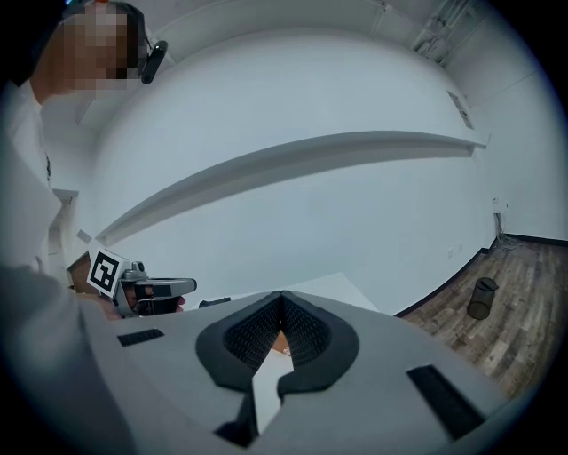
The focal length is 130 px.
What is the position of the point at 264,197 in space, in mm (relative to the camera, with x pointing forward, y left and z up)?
(842, 125, 176)

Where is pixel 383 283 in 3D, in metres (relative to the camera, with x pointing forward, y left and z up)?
(0.840, -0.768, -0.450)

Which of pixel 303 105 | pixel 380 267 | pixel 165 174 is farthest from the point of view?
pixel 380 267

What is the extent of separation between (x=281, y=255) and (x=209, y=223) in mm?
550

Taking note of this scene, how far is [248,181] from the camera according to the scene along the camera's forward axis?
84.1 centimetres

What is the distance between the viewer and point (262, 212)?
847 mm

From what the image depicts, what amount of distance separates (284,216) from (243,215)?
266mm

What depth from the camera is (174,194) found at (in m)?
0.852

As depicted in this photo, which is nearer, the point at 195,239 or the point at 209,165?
the point at 209,165

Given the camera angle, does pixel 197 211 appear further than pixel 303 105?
Yes

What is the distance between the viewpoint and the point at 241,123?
666 millimetres

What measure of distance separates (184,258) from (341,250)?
1161mm

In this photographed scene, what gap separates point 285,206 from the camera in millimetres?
839

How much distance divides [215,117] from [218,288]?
3.891 feet

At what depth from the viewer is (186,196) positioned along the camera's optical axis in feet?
2.841

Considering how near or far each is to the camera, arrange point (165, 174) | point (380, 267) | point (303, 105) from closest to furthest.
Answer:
point (303, 105) < point (165, 174) < point (380, 267)

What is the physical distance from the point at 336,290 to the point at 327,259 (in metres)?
0.342

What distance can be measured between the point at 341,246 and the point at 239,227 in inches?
26.88

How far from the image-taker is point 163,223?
889 mm

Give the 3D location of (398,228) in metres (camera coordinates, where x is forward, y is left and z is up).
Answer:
(0.808, -0.846, -0.027)

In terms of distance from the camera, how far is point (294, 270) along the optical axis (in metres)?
0.859

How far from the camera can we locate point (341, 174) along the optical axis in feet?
2.669

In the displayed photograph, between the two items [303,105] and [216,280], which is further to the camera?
[216,280]
